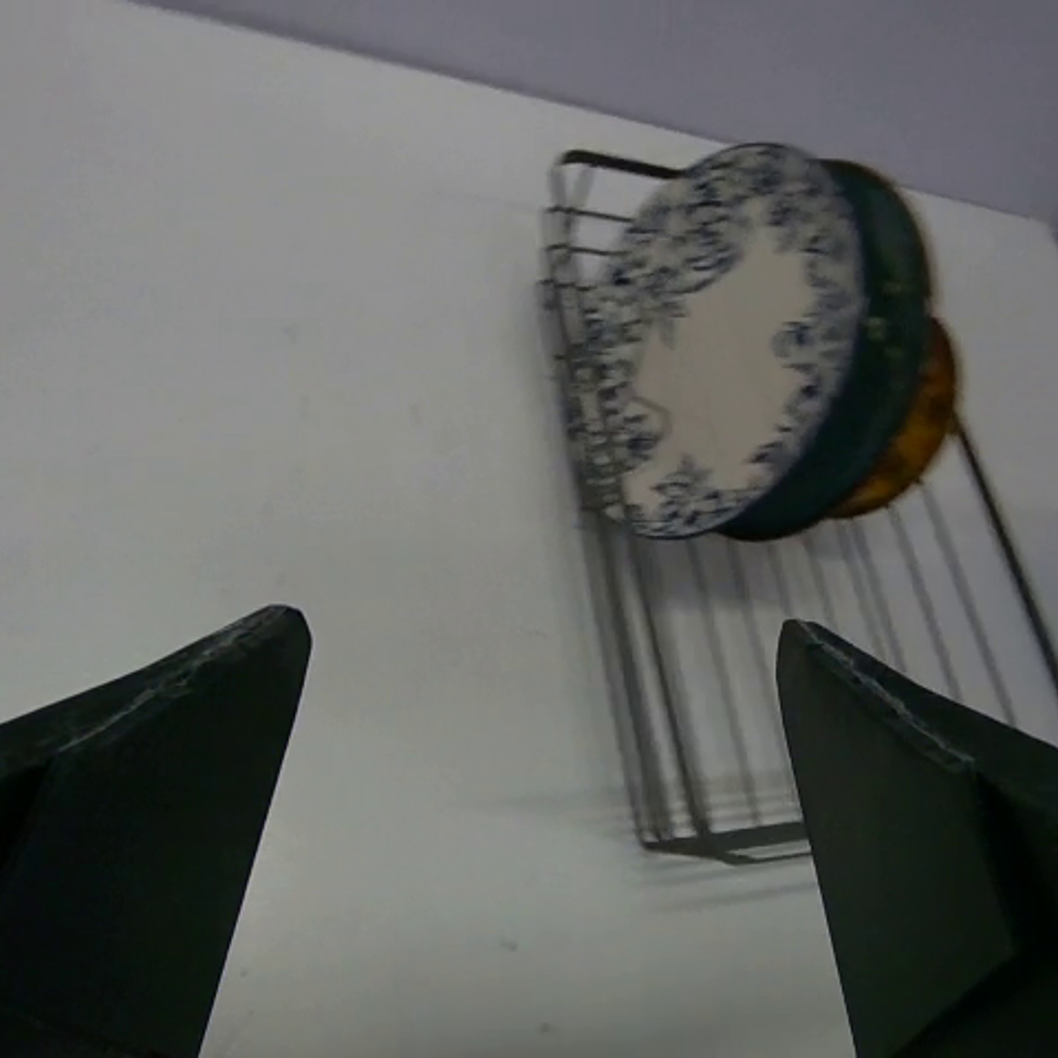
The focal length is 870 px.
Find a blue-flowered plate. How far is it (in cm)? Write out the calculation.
Location: (726, 307)
Edges: (614, 516), (818, 163)
Apparent span = √((818 − 614)² + (516 − 163)²) = 408 px
Actual span ≈ 21.2 cm
Depth = focal length × actual span / apparent span = 870 × 21.2 / 408 = 45.2 cm
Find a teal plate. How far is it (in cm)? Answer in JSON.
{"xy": [851, 439], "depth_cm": 39.7}
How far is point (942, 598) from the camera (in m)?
0.620
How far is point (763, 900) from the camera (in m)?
0.470
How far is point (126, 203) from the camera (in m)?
0.501
